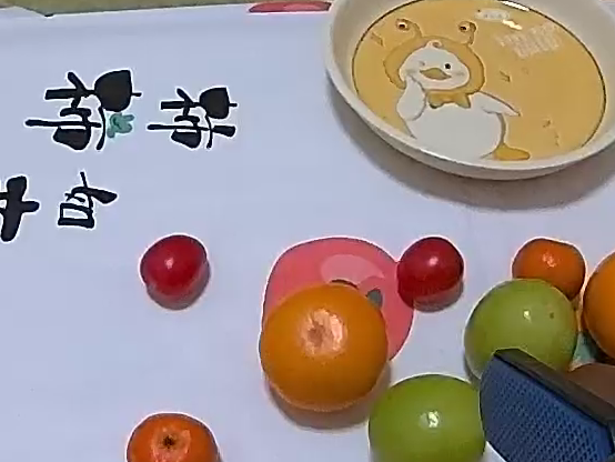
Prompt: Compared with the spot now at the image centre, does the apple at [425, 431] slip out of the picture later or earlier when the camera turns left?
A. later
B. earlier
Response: B.

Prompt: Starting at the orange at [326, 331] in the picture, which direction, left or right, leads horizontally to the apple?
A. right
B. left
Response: A.

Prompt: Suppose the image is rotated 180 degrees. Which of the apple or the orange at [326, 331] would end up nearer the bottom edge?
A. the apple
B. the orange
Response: B.

